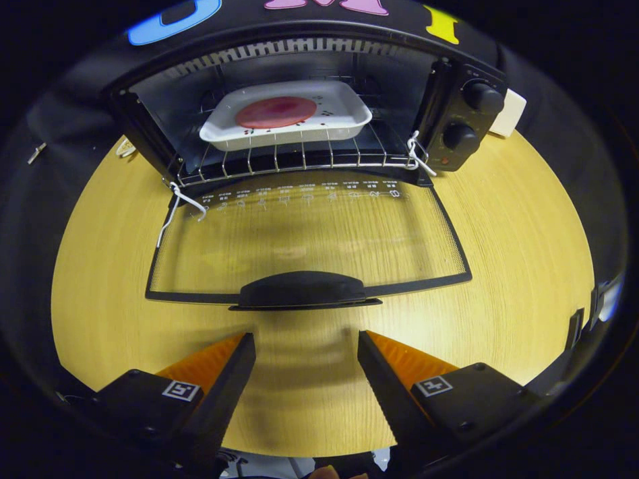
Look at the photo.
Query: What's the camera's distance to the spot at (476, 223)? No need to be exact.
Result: 0.22 m
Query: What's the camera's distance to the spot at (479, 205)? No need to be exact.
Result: 0.23 m
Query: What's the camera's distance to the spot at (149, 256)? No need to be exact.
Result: 0.20 m
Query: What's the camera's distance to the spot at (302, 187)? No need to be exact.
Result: 0.23 m
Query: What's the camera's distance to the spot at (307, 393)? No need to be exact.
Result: 0.14 m
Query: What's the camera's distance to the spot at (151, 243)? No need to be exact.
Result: 0.20 m
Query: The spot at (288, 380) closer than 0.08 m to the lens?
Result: no
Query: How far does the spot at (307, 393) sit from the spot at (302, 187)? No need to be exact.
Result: 0.23 m
